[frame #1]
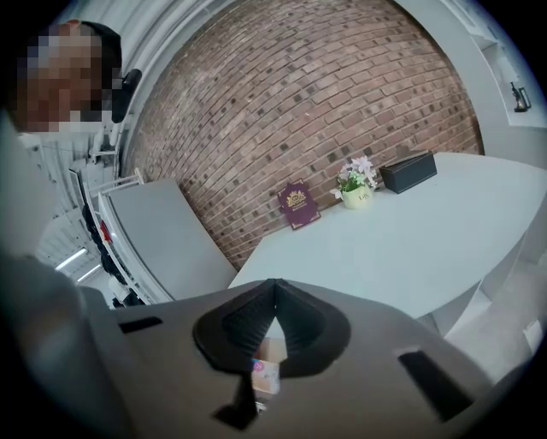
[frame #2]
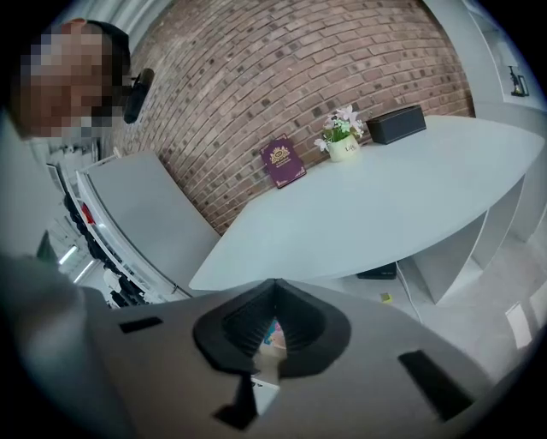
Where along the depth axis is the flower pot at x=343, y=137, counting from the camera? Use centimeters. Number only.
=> 41.1
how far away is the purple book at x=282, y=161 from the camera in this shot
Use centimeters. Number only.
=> 57.4
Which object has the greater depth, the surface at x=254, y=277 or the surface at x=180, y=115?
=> surface at x=180, y=115
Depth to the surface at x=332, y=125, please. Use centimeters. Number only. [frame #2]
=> 40.3
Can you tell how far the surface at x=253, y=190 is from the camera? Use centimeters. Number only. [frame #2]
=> 78.6
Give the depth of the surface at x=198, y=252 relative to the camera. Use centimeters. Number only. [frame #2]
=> 77.1
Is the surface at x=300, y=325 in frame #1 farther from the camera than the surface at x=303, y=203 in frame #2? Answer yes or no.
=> no
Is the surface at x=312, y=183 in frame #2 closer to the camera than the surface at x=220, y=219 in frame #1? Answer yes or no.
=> yes
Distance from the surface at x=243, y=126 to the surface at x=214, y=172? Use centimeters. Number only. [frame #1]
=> 35.2
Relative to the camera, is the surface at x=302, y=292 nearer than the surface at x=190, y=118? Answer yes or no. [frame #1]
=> yes
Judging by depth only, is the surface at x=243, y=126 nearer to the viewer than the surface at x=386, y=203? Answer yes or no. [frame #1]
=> no
